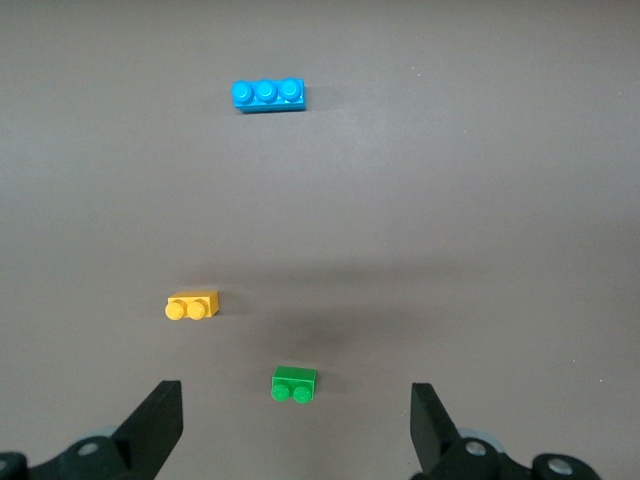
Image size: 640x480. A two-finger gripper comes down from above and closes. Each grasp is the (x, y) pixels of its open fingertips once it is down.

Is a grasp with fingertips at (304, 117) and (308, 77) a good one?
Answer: No

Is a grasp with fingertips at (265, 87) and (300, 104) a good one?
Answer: No

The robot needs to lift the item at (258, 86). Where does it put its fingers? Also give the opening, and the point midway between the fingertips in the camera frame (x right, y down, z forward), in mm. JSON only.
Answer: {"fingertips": [[269, 76], [271, 116]], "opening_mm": 53, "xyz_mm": [-71, -201, 525]}

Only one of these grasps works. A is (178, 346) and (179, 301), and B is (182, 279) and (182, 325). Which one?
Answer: B

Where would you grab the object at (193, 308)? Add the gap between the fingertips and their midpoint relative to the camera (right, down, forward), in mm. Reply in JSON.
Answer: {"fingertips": [[190, 281], [198, 325]], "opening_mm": 69, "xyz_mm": [-191, 88, 576]}

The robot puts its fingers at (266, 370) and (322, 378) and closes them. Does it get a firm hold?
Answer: Yes

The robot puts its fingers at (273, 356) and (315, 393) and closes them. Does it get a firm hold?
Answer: No

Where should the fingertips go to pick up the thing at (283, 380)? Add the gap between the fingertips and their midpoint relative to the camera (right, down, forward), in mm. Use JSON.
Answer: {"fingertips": [[266, 373], [320, 393]], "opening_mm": 86, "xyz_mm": [-45, 211, 587]}

